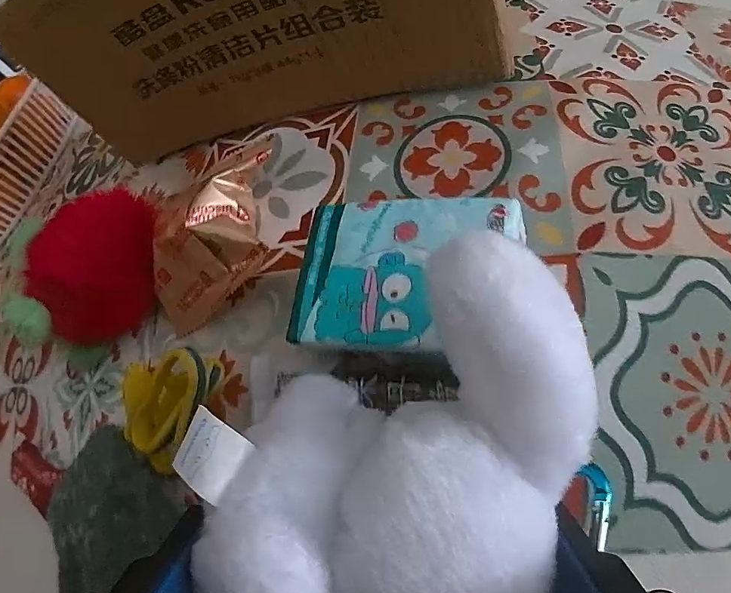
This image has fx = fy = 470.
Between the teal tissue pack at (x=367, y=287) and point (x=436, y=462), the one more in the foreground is point (x=436, y=462).
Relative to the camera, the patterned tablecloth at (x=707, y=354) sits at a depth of 4.8 in.
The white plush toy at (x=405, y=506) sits 3.1 in from the camera.
